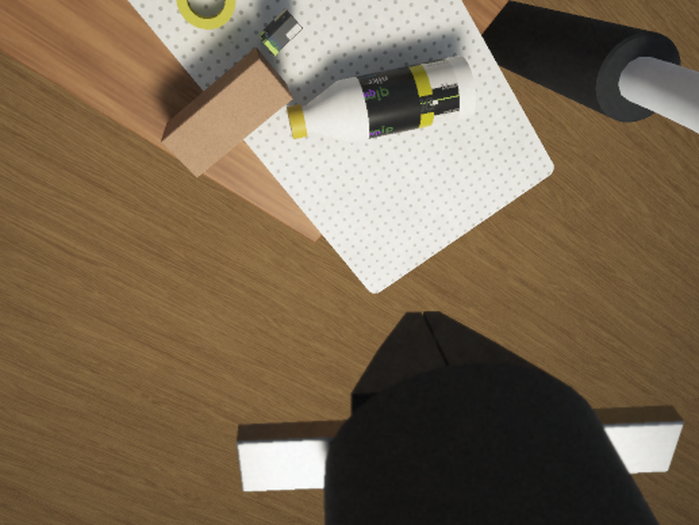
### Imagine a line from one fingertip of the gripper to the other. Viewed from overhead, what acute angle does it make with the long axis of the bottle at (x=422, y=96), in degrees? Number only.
8

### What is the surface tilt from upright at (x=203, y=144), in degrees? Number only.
90

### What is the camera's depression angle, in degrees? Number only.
59

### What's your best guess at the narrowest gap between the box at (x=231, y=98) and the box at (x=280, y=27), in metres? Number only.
0.01

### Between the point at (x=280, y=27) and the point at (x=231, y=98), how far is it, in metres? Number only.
0.07

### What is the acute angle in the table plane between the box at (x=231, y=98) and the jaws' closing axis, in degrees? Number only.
37

